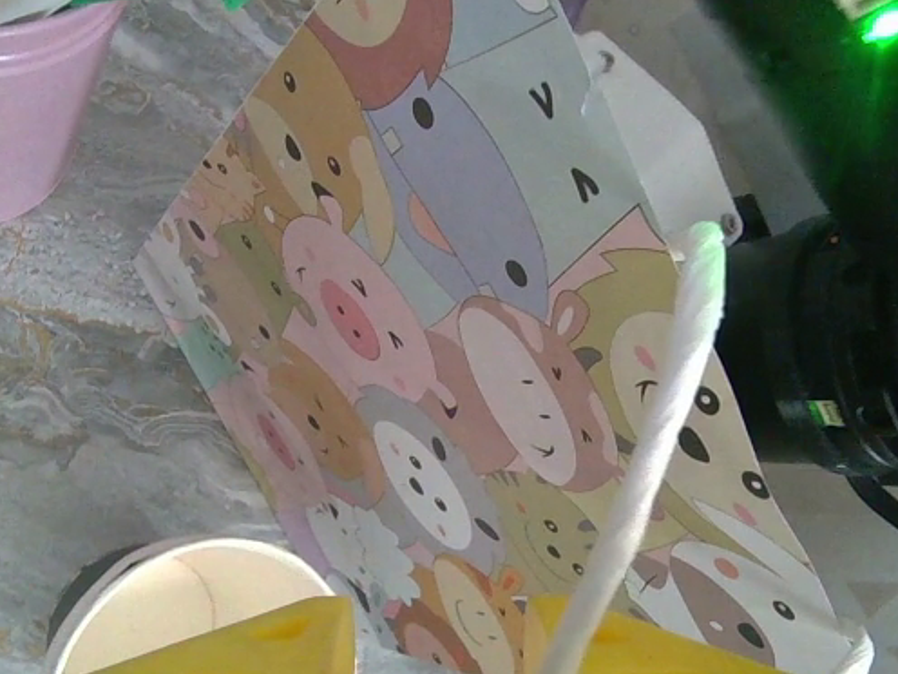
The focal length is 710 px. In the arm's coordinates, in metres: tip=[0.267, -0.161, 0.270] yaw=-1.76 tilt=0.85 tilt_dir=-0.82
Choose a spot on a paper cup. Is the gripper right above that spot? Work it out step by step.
Paper cup: at (140, 600)
Going straight down, the gripper lands at: (110, 551)
Gap right in the image ≈ 0.010 m
Gap up in the image ≈ -0.019 m
Image right, in the arm's axes = (cos(yaw), sin(yaw)) = (cos(-1.76), sin(-1.76)) = (-0.188, -0.982)
Image up, in the arm's axes = (-sin(yaw), cos(yaw)) = (0.982, -0.188)
Move = gap right × image right + gap up × image up = 0.010 × (-0.188, -0.982) + (-0.019) × (0.982, -0.188) = (-0.021, -0.006) m
New position = tip + move = (0.267, -0.161) + (-0.021, -0.006) = (0.246, -0.167) m
Length of the move = √((-0.021)² + (-0.006)²) = 0.022 m
Lined up (within 0.02 m)? 0.022 ≥ 0.02, so no
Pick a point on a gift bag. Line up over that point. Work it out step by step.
Gift bag: at (410, 274)
Going straight down, the gripper lands at: (110, 551)
Gap right in the image ≈ 0.034 m
Gap up in the image ≈ 0.076 m
Image right, in the arm's axes = (cos(yaw), sin(yaw)) = (cos(-1.76), sin(-1.76)) = (-0.188, -0.982)
Image up, in the arm's axes = (-sin(yaw), cos(yaw)) = (0.982, -0.188)
Move = gap right × image right + gap up × image up = 0.034 × (-0.188, -0.982) + 0.076 × (0.982, -0.188) = (0.068, -0.048) m
New position = tip + move = (0.267, -0.161) + (0.068, -0.048) = (0.335, -0.209) m
Length of the move = √(0.068² + (-0.048)²) = 0.083 m
Lined up to begin with (within 0.02 m)? 0.083 ≥ 0.02, so no
